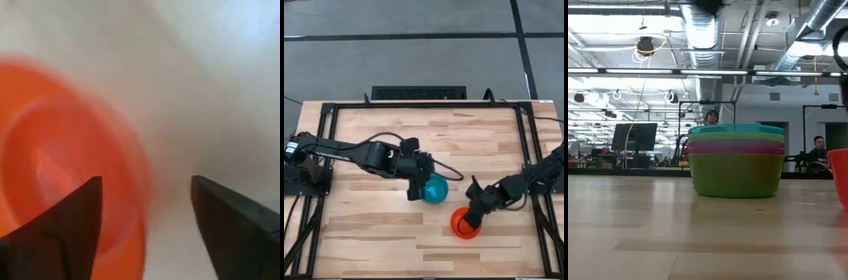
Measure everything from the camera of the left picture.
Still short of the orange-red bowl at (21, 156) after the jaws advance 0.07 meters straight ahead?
No
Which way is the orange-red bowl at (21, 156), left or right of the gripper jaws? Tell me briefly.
Left for the orange-red bowl at (21, 156).
